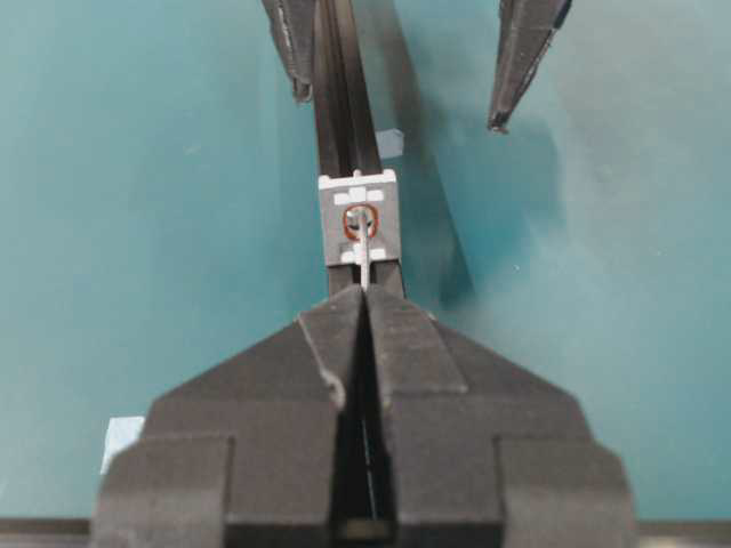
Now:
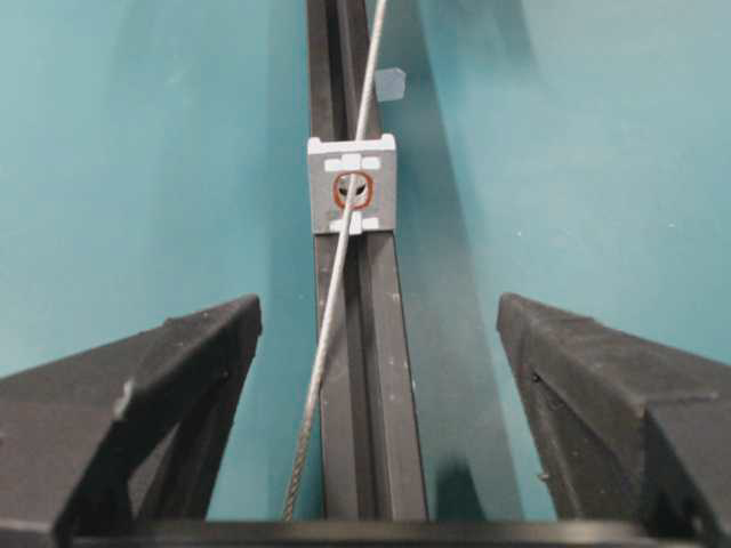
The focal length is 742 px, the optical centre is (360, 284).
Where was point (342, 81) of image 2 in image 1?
[346, 139]
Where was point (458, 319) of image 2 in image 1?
hidden
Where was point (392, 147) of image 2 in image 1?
[393, 180]
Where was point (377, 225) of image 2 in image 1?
[384, 255]
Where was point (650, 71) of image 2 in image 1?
[629, 125]
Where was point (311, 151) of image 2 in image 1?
[321, 186]
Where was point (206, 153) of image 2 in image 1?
[224, 212]
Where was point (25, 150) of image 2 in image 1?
[60, 216]
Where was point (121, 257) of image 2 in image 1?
[150, 305]
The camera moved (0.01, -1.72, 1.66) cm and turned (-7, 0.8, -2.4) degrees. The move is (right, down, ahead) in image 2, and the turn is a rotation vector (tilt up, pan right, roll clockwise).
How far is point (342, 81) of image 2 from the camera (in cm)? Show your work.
In image 1: (346, 139)
Lens distortion: small
Corrected for the turn = (346, 139) rotated by (7, -0.8, 2.4) degrees = (343, 41)
Parallax in y = 41 - 81 = -40 px
Pixels from centre = 41 - 284 = -243 px
Depth = (focal length * move down - pixels from centre * move ahead) / parallax = (742 * (-1.72) - (-243) * 1.66) / (-40) = (-1276.24 - (-403.38)) / (-40) = -872.86 / (-40) = 21.8 cm
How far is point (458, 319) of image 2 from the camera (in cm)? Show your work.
In image 1: hidden, so can't triangulate
Depth by eye ~ 21.1 cm
